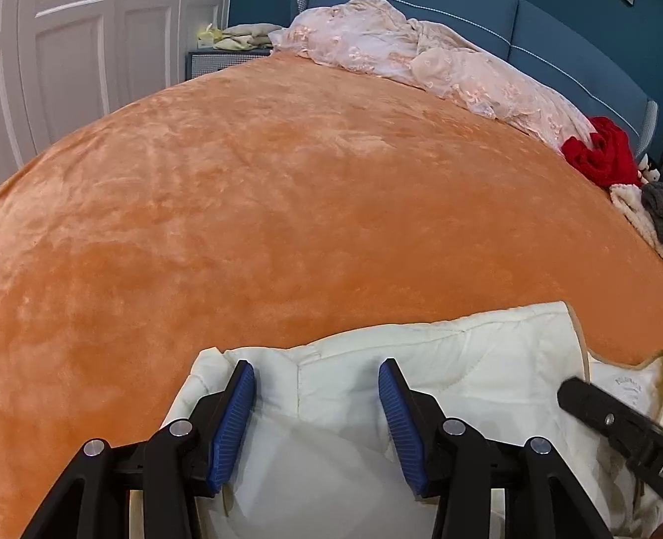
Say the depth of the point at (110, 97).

around 767 mm

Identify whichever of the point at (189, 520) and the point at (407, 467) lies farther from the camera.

the point at (407, 467)

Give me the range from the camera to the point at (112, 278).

around 133 mm

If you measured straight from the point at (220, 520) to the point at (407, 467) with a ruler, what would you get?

around 66 mm

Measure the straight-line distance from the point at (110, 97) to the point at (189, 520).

around 1256 mm

